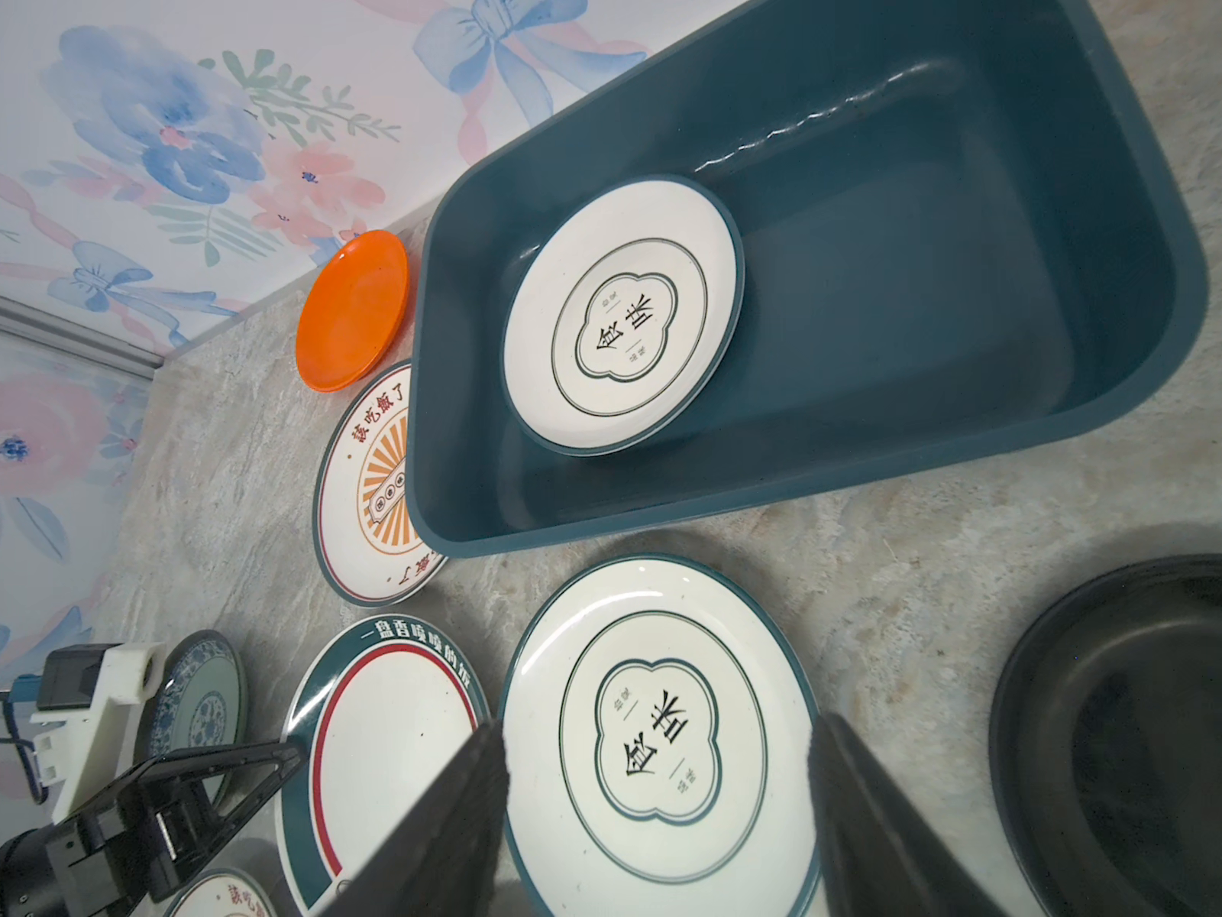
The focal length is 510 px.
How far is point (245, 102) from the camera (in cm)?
42.5
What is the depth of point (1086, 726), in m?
0.191
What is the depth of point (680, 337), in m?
0.299
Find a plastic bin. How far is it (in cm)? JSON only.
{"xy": [945, 279], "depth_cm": 26.0}
